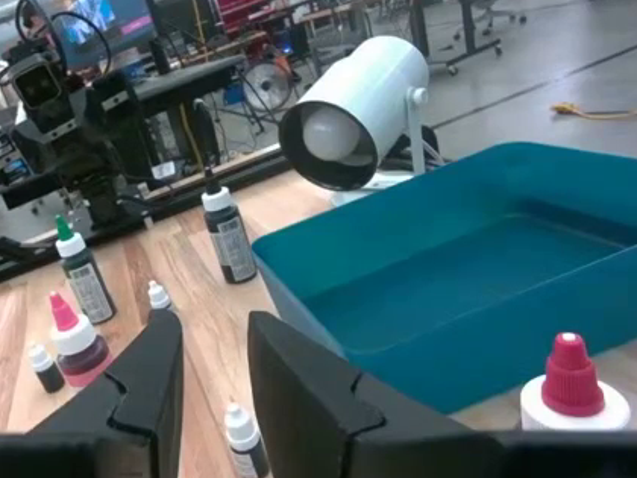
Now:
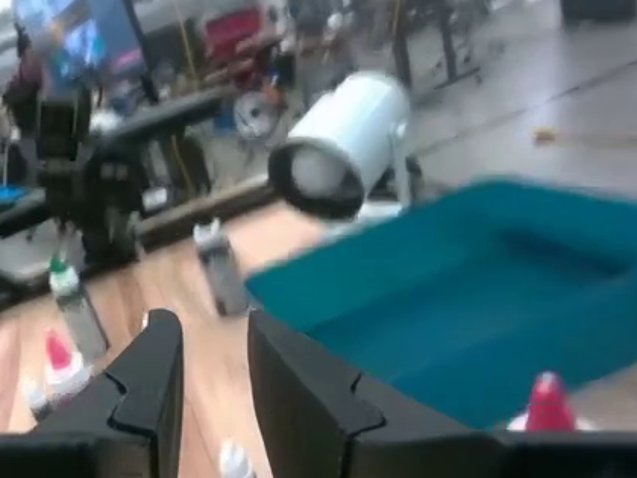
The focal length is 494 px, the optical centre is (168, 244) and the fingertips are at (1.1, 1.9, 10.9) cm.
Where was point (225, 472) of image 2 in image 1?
[230, 432]
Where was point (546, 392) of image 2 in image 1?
[567, 352]
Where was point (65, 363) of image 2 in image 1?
[71, 325]
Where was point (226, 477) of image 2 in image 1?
[232, 437]
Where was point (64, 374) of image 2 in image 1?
[69, 335]
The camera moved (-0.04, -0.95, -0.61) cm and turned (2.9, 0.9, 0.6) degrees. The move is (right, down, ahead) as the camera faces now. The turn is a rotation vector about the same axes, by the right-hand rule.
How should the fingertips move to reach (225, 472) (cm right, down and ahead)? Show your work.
Same point in image 1: (230, 432)
Lens distortion: small, but there's too little parallax to triangulate reliably
Estimated depth ≈ 27.7 cm
Right of the camera = (x - centre x) · depth / focal length = (225 - 168) · 27.7 / 494 = 3.2 cm
Down from the camera = (y - centre y) · depth / focal length = (472 - 244) · 27.7 / 494 = 12.8 cm
From the fingertips = (right, down, depth) - fingertips = (3.2, 12.8, 27.7) - (1.1, 1.9, 10.9) = (2.1, 10.9, 16.8) cm
Between the fingers? no
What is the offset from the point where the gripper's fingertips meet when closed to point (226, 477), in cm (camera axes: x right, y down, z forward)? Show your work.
Same point in image 1: (232, 437)
Lens distortion: small
Without the rotation = (232, 437) rotated by (-2.9, -0.9, -0.6) degrees = (228, 465)
Disparity in y = 465 - 477 = -12 px
Pixels from centre = 465 - 244 = 221 px
Depth = (focal length · move down - pixels from centre · move ahead) / disparity = (494 · (-0.95) - 221 · (-0.61)) / (-12) = (-469.3 - (-134.81)) / (-12) = -334.49 / (-12) = 27.9 cm
Right of the camera = (x - centre x) · depth / focal length = (226 - 168) · 27.9 / 494 = 3.3 cm
Down from the camera = (y - centre y) · depth / focal length = (477 - 244) · 27.9 / 494 = 13.2 cm
From the fingertips = (right, down, depth) - fingertips = (3.3, 13.2, 27.9) - (1.1, 1.9, 10.9) = (2.2, 11.3, 17.0) cm
Between the fingers? no
